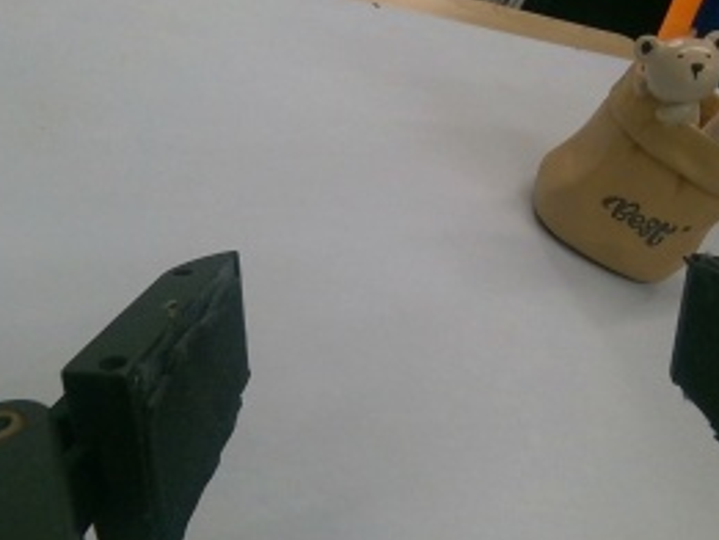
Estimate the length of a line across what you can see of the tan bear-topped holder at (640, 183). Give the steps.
Actual size ≈ 7.1 cm
Edge pixels: (593, 119), (708, 230)
Size in the image = √((708 - 593)² + (230 - 119)²) = 160 px
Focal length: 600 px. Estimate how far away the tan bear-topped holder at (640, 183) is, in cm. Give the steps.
Distance from the camera = focal length · actual size / size in the image = 600 · 7.1 / 160 = 26.6 cm
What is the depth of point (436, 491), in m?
0.174
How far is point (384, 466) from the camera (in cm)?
17.2
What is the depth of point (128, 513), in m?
0.067
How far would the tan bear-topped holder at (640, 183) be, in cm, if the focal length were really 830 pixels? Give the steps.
Distance from the camera = focal length · actual size / size in the image = 830 · 7.1 / 160 = 36.8 cm
